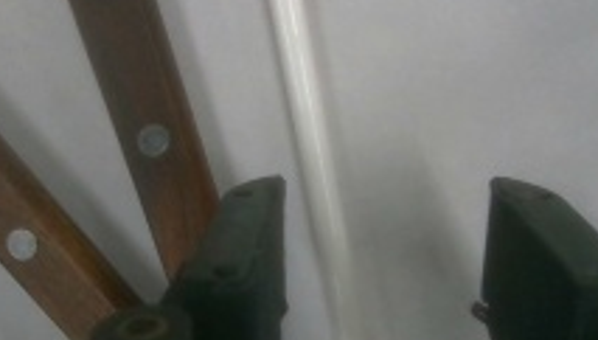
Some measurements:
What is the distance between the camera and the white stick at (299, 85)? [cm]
12.6 centimeters.
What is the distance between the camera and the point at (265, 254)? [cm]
8.1 centimeters.
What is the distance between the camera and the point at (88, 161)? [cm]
12.7 centimeters.
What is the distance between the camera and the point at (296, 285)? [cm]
12.6 centimeters.
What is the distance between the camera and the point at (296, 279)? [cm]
12.6 centimeters.
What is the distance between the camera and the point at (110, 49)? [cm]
11.7 centimeters.
